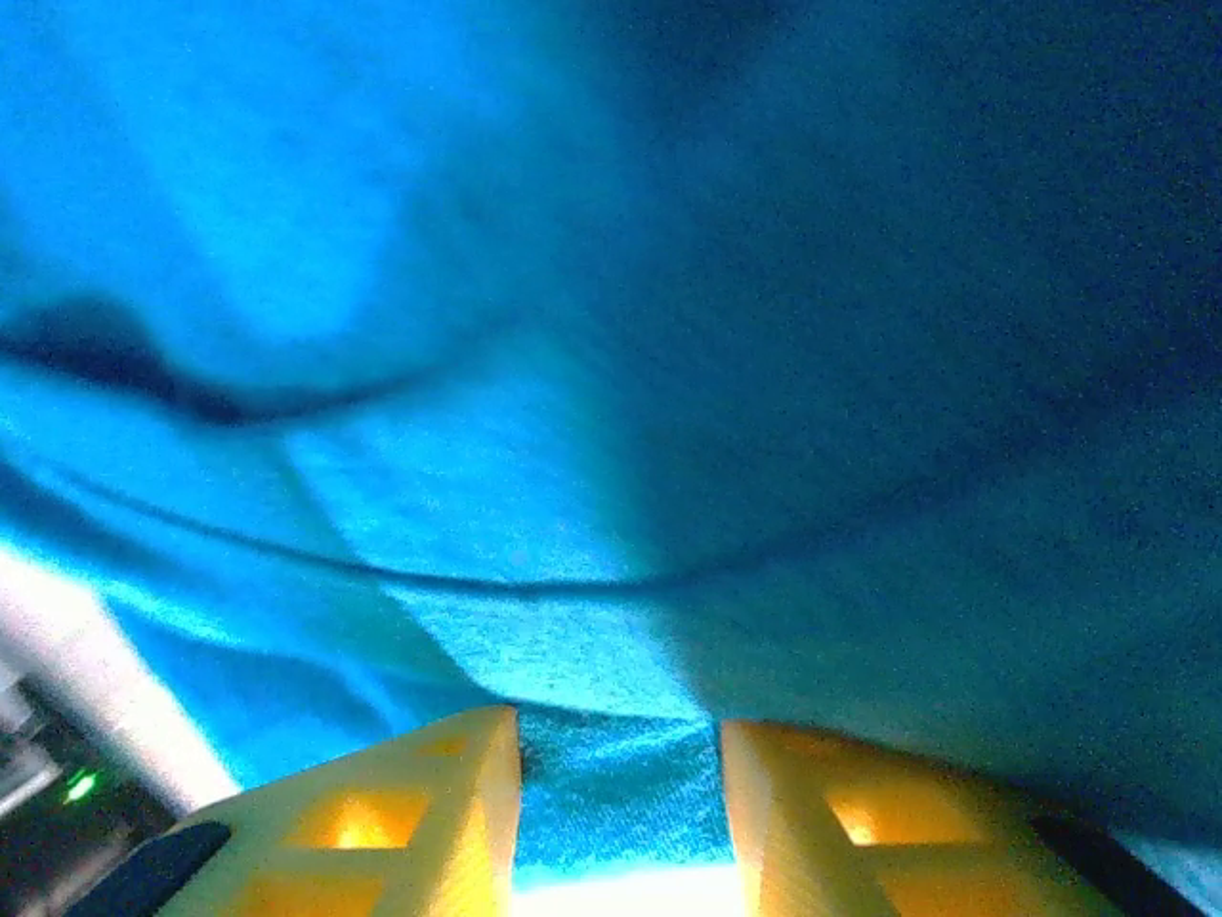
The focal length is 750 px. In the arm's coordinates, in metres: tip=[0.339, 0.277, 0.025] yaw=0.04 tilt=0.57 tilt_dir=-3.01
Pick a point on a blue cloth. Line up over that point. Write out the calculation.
Blue cloth: pixel (358, 453)
Spot straight below the gripper: (641, 723)
Offset right in the image: about -0.036 m
Offset up in the image: about 0.033 m
Image right, in the arm's axes = (cos(yaw), sin(yaw)) = (cos(0.04), sin(0.04)) = (0.999, 0.040)
Image up, in the arm's axes = (-sin(yaw), cos(yaw)) = (-0.040, 0.999)
Move = offset right * image right + offset up * image up = -0.036 * (0.999, 0.040) + 0.033 * (-0.040, 0.999) = (-0.037, 0.032) m
New position = tip + move = (0.339, 0.277) + (-0.037, 0.032) = (0.302, 0.309) m
Length of the move = sqrt((-0.037)^2 + 0.032^2) = 0.049 m
Lined up to begin with (within 0.02 m)? 0.049 >= 0.02, so no
